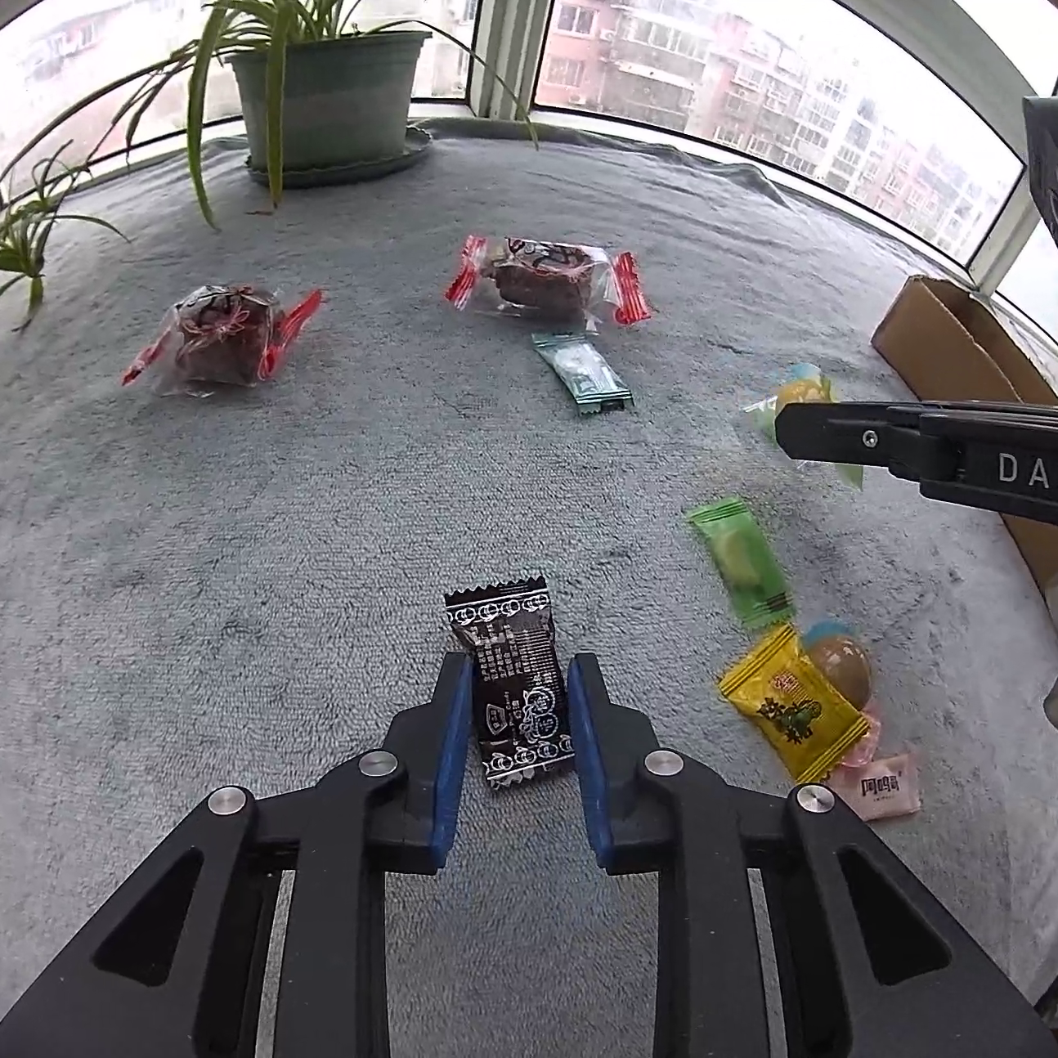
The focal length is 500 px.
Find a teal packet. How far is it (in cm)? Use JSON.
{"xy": [584, 370], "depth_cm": 18.8}
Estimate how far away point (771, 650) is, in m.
0.132
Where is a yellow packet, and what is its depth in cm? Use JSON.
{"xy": [791, 697], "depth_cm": 12.4}
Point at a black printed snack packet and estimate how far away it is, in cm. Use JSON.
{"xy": [510, 641], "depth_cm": 12.6}
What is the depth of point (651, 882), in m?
0.105
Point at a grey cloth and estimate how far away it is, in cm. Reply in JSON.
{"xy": [204, 567], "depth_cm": 13.0}
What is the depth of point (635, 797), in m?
0.073
